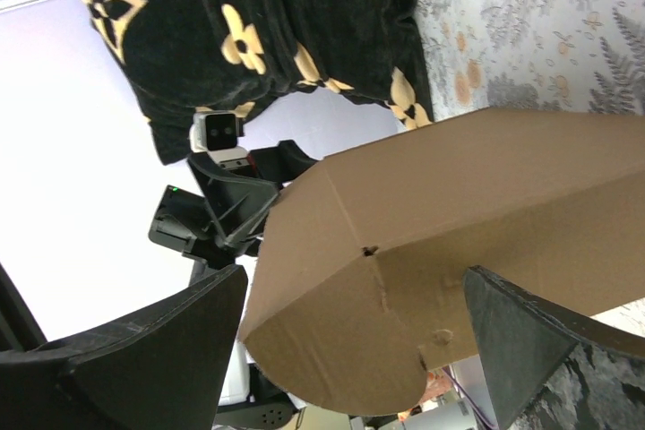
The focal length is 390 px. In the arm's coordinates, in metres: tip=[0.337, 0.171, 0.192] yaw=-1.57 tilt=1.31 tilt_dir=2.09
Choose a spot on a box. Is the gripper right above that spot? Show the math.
Box: at (576, 201)
Spot straight below the gripper: (609, 185)
Gap right in the picture ≈ 0.002 m
Gap up in the picture ≈ 0.005 m, after correcting for the viewing angle (in raw pixels, the point is below the landing spot)
Picture right, in the arm's axes = (cos(yaw), sin(yaw)) = (cos(-1.57), sin(-1.57)) = (0.001, -1.000)
Picture up, in the arm's axes = (-sin(yaw), cos(yaw)) = (1.000, 0.001)
Move = gap right × picture right + gap up × picture up = 0.002 × (0.001, -1.000) + 0.005 × (1.000, 0.001) = (0.005, -0.002) m
New position = tip + move = (0.337, 0.171) + (0.005, -0.002) = (0.342, 0.169) m
Distance to move = √(0.005² + (-0.002)²) = 0.005 m
Lined up (within 0.02 m)? 0.005 < 0.02, so yes
